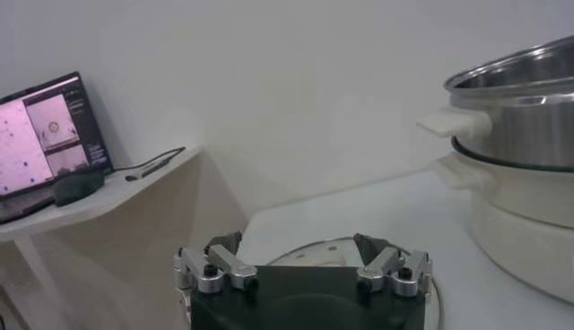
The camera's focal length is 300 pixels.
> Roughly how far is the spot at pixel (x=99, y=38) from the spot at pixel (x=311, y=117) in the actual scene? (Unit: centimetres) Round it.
54
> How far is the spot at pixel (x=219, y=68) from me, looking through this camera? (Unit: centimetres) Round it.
68
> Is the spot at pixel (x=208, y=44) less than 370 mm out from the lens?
no
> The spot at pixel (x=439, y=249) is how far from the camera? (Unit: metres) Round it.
0.42
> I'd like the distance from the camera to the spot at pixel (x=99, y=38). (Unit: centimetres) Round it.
70
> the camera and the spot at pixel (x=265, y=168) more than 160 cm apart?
no
